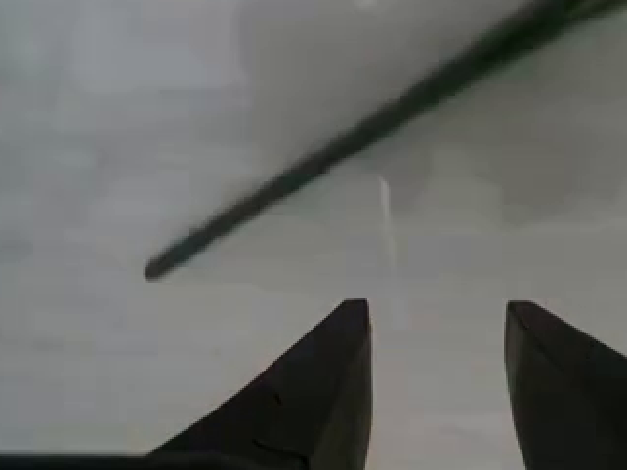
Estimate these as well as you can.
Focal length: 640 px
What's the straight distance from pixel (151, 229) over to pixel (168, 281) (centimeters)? ~1.4 cm.
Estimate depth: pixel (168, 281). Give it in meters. ~0.157 m.
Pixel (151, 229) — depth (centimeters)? ~15.1 cm.
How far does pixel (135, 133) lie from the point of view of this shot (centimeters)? ~14.0 cm.
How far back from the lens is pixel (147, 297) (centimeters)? ~16.1 cm.
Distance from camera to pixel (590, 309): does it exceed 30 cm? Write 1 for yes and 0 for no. 0
